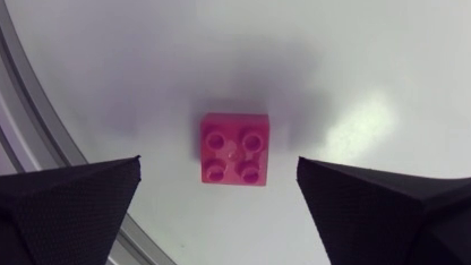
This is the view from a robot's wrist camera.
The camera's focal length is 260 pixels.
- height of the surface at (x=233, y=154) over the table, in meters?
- roughly 0.015 m
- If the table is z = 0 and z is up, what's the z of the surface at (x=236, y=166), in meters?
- roughly 0.015 m
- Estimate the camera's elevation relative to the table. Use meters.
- roughly 0.131 m
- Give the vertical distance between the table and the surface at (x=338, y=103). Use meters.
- roughly 0.000 m
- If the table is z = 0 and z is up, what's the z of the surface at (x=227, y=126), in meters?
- roughly 0.016 m
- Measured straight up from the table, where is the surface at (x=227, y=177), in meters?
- roughly 0.016 m
